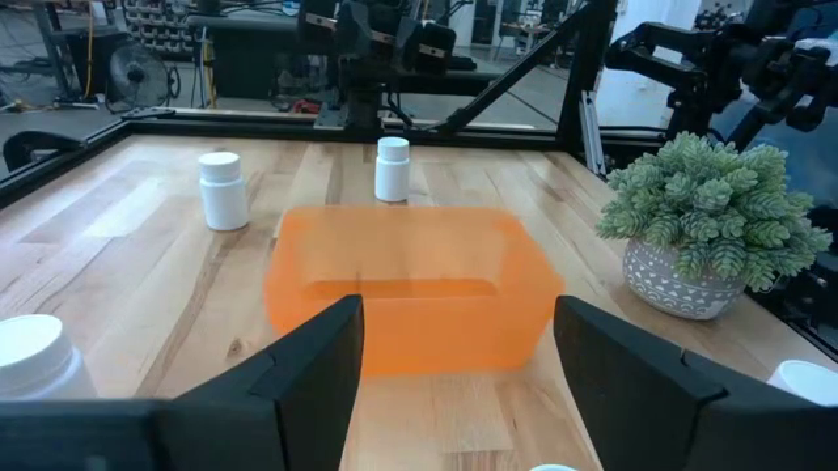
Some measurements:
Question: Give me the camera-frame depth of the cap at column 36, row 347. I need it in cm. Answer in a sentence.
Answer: Seen from the camera, the cap at column 36, row 347 lies at a depth of 19.3 cm.

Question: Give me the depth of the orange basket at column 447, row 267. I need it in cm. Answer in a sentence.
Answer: Seen from the camera, the orange basket at column 447, row 267 lies at a depth of 37.7 cm.

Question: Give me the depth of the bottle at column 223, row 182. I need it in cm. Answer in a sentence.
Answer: Seen from the camera, the bottle at column 223, row 182 lies at a depth of 41.0 cm.

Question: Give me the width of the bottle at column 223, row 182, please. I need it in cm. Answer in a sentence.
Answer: A gripper closing on the bottle at column 223, row 182 needs an opening of about 3.9 cm.

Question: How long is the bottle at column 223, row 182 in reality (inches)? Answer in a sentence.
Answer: Measured end to end, the bottle at column 223, row 182 is approximately 3.1 in.

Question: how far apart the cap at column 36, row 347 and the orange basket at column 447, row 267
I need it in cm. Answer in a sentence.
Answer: The distance of the cap at column 36, row 347 from the orange basket at column 447, row 267 is about 27.3 cm.

